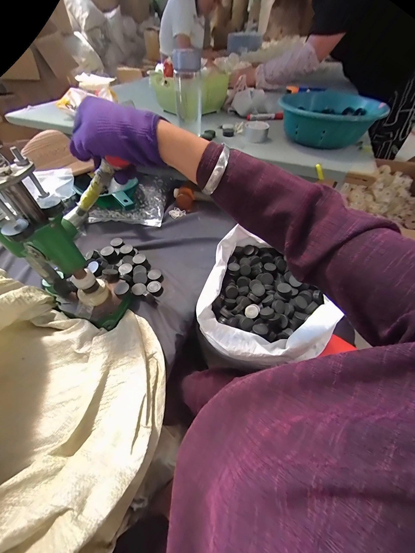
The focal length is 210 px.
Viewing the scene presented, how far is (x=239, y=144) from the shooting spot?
0.58 metres

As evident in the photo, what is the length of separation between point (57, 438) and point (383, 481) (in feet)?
1.36

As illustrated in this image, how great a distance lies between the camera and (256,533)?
171mm

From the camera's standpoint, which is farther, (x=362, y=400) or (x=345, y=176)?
(x=345, y=176)

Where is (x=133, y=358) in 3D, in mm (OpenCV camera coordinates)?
(-136, 150, 383)

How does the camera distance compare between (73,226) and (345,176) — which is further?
(345,176)

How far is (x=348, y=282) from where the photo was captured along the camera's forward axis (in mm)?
219

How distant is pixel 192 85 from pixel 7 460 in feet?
2.78

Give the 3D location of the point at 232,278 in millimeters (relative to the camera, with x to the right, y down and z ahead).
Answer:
(70, 5, 580)

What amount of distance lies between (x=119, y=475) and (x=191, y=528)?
110mm

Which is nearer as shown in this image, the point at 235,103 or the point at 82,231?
the point at 82,231

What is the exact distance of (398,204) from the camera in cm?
107.9

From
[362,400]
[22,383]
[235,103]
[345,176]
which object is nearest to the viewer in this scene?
[362,400]

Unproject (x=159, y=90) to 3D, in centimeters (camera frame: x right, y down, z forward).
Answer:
(-17.1, -66.4, 74.7)

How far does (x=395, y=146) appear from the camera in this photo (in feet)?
3.46

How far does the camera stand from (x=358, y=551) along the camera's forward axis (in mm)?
124

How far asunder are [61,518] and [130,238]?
21.29 inches

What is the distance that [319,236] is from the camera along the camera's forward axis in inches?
9.22

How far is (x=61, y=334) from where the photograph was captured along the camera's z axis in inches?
16.06

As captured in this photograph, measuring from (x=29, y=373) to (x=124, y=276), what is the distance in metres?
0.27

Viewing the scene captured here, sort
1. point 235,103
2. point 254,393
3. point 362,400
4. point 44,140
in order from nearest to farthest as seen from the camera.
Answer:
1. point 362,400
2. point 254,393
3. point 44,140
4. point 235,103

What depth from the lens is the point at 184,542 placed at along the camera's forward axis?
210 mm

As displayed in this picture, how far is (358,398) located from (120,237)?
0.62 m
